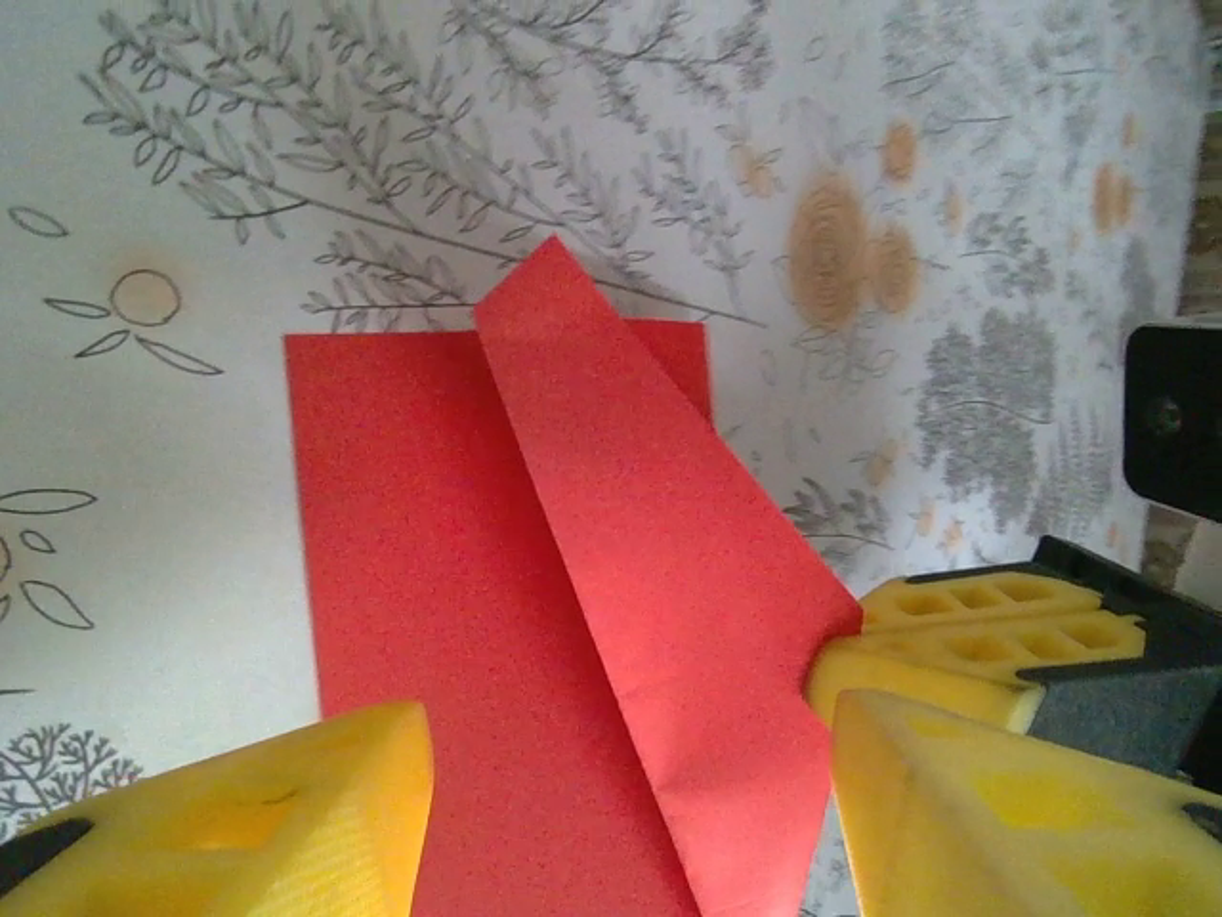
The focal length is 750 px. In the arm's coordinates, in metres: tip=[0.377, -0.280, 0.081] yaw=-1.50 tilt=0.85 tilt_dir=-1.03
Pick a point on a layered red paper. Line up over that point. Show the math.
Layered red paper: at (489, 577)
Where the gripper would land: (391, 624)
Gap right in the image ≈ 0.022 m
Gap up in the image ≈ 0.004 m
Image right, in the arm's axes = (cos(yaw), sin(yaw)) = (cos(-1.50), sin(-1.50)) = (0.071, -0.997)
Image up, in the arm's axes = (-sin(yaw), cos(yaw)) = (0.997, 0.071)
Move = gap right × image right + gap up × image up = 0.022 × (0.071, -0.997) + 0.004 × (0.997, 0.071) = (0.006, -0.022) m
Goal = tip + move = (0.377, -0.280) + (0.006, -0.022) = (0.383, -0.302) m
Distance to move = √(0.006² + (-0.022)²) = 0.023 m
Lined up to begin with (within 0.02 m)? 0.023 ≥ 0.02, so no
